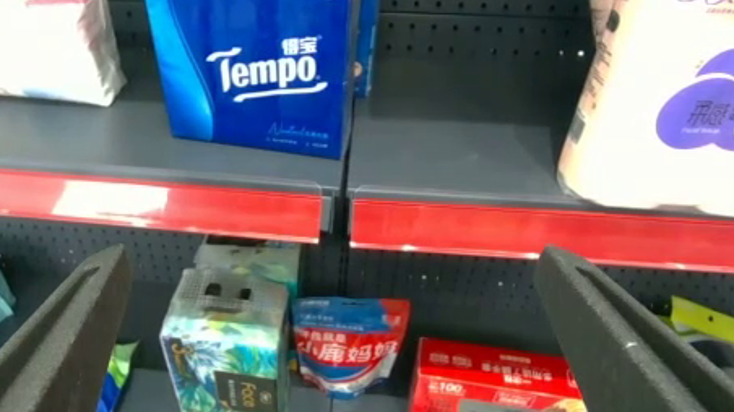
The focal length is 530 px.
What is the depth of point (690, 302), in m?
0.804
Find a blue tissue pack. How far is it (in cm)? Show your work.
Location: (252, 39)
Edges: (159, 71), (353, 71)
Apparent size = 353 - 159 = 194 px
Physical size ≈ 16.0 cm
Distance = focal length · physical size / apparent size = 530 · 16.0 / 194 = 43.7 cm
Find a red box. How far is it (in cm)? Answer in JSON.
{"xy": [497, 396], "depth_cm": 64.7}
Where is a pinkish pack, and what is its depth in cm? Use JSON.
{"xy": [692, 135], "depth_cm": 37.2}
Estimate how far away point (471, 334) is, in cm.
82.6
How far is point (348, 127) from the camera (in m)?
0.481
